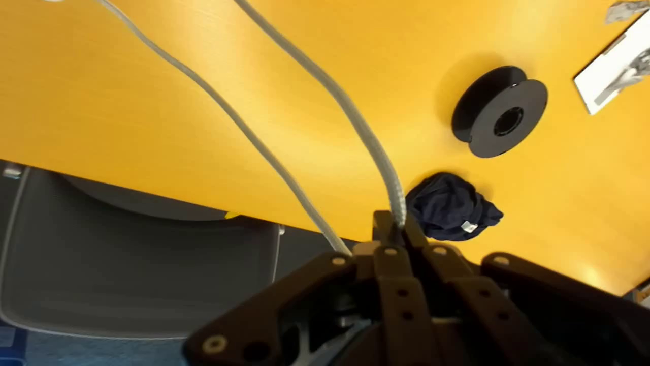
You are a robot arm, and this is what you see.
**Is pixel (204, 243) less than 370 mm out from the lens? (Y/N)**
N

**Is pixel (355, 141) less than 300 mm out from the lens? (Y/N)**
N

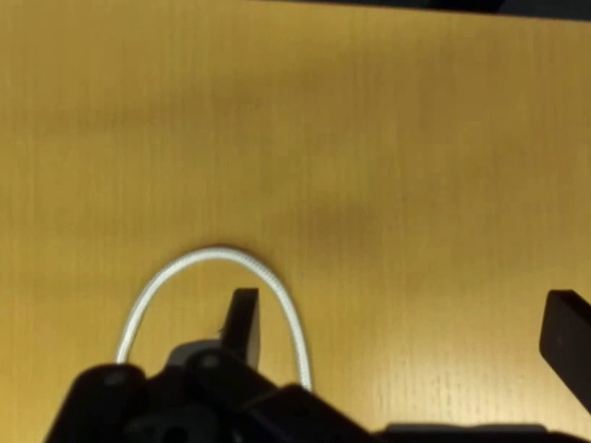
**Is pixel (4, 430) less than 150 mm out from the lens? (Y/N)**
N

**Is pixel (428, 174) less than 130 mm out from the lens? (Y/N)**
N

